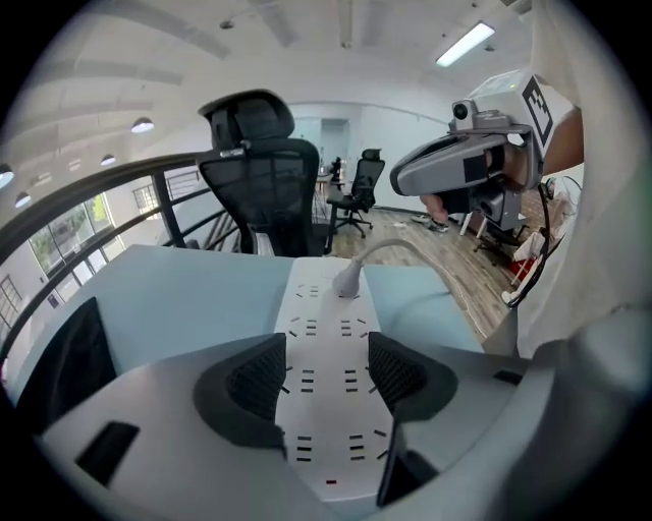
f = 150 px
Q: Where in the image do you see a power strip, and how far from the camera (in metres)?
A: (325, 306), 0.142 m
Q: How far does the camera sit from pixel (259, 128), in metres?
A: 0.369
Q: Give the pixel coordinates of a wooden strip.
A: Not in the image
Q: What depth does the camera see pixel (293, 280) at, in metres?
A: 0.171
